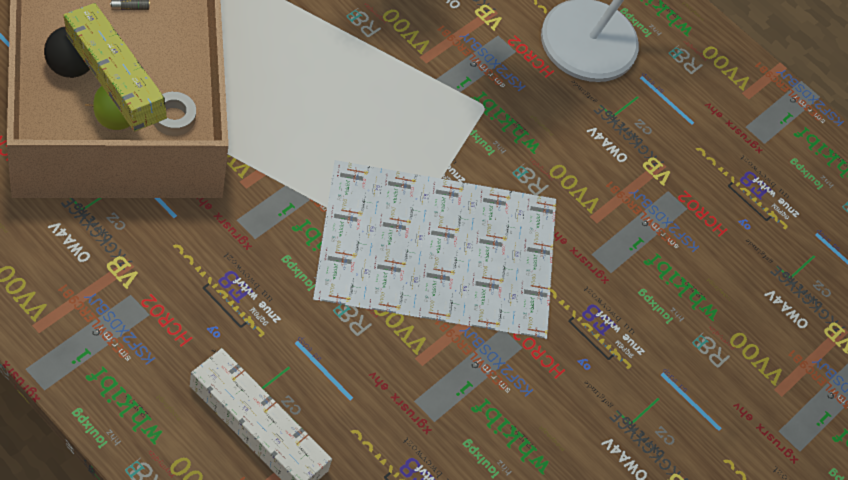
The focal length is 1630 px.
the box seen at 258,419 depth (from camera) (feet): 6.2
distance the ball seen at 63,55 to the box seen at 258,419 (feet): 1.8
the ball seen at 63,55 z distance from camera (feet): 6.8
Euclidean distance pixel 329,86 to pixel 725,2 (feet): 4.5
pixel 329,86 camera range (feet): 7.2
